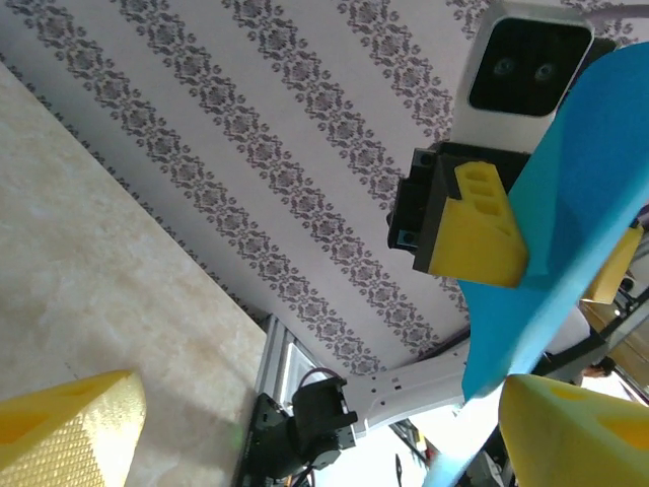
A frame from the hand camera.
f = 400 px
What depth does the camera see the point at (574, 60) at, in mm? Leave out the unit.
174
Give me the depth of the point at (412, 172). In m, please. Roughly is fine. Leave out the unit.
0.22
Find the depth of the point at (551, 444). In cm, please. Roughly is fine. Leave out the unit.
8
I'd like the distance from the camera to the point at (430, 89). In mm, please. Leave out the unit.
647
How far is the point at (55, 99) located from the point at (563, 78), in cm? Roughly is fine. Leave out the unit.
76
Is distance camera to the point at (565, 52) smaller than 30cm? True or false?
true
